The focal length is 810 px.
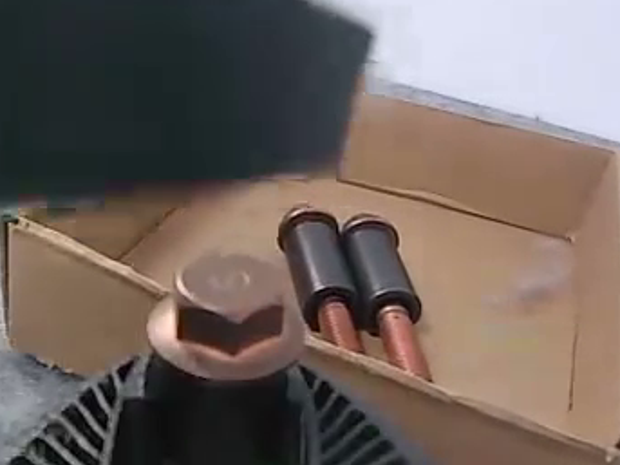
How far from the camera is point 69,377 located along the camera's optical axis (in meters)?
0.211

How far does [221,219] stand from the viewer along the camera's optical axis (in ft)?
0.980

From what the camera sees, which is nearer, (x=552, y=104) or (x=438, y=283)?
(x=438, y=283)

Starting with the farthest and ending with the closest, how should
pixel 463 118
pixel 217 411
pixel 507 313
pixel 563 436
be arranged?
1. pixel 463 118
2. pixel 507 313
3. pixel 563 436
4. pixel 217 411

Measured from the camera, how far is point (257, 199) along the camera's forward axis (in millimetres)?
315

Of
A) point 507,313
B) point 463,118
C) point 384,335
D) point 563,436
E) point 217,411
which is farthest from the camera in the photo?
point 463,118

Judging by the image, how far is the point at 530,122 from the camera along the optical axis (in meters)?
0.440

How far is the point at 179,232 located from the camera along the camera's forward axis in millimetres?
287

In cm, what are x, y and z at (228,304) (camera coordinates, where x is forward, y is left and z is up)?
(10.2, 1.0, -0.9)

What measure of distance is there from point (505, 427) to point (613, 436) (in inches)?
0.95

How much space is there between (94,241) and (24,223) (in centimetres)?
4.6

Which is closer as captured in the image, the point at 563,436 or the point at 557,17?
the point at 563,436

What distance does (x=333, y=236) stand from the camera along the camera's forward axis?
266 millimetres

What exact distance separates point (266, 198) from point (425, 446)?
0.154 meters

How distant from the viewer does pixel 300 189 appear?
1.075 feet

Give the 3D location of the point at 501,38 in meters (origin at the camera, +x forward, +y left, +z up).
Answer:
(0.435, -0.101, 0.103)

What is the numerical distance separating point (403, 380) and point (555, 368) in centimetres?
9.4

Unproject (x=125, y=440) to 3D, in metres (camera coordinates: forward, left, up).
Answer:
(0.104, 0.024, -0.027)

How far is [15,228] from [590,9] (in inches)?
12.63

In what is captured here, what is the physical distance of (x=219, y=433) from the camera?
0.105m

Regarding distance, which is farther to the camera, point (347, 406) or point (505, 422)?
point (505, 422)

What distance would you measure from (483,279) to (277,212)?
0.260ft

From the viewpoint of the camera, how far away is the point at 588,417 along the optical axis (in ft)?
0.685
